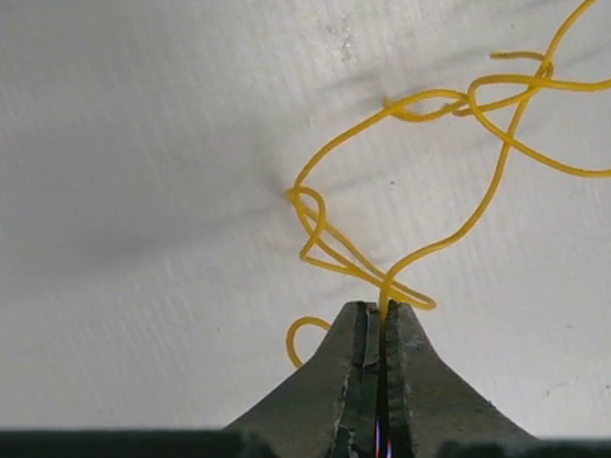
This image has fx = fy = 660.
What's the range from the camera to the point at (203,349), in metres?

around 0.216 m

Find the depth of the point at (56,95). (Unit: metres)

around 0.187 m

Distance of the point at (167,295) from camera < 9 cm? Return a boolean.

false

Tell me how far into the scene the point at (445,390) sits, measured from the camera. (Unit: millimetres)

around 89 mm

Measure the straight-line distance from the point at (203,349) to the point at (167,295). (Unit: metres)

around 0.022 m

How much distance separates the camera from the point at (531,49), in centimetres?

around 20.5 cm

